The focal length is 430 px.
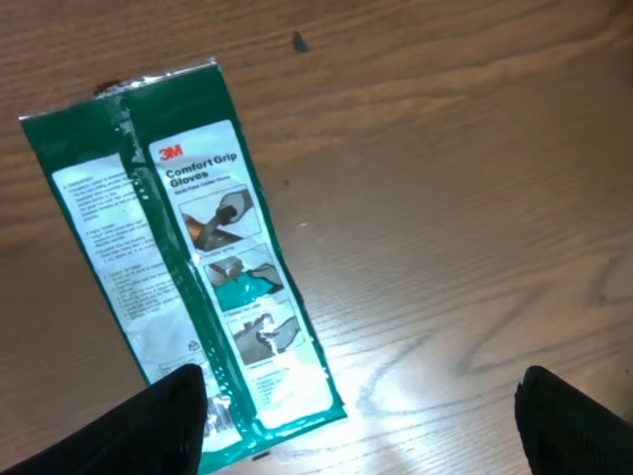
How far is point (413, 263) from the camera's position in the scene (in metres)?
0.36

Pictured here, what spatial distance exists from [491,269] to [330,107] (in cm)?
19.5

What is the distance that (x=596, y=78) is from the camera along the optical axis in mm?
345

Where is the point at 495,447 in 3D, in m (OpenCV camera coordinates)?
(0.171, 0.202, 0.394)

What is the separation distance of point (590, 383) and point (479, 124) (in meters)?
0.28

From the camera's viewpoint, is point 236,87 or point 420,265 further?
point 420,265

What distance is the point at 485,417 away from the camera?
38.8 centimetres

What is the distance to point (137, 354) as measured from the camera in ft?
1.12

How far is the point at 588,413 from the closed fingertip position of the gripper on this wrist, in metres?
0.05

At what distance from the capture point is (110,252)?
12.85 inches

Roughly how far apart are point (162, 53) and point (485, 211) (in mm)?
280

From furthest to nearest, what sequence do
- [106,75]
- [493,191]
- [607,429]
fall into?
[493,191]
[106,75]
[607,429]

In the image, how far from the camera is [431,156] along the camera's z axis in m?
0.34

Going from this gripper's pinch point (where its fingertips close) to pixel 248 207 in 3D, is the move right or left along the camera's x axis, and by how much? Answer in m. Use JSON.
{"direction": "left", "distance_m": 0.059}

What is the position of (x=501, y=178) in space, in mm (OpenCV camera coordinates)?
(158, -50, 352)

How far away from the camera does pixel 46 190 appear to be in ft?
1.07

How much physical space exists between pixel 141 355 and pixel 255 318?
0.300ft

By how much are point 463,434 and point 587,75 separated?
1.116 ft

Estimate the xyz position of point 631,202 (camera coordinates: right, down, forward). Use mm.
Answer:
(290, -32, 365)

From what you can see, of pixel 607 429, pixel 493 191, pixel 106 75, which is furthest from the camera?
pixel 493 191

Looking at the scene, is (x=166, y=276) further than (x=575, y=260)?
No

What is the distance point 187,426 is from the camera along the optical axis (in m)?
0.09

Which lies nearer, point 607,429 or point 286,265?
point 607,429

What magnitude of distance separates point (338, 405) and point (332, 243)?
138 millimetres

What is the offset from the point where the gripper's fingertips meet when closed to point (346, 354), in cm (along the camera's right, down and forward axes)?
(1.7, 6.6, 27.1)

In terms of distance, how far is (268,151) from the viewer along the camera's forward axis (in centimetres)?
33.3

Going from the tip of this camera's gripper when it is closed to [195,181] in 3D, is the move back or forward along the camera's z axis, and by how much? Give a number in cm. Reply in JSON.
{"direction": "forward", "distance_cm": 22.4}
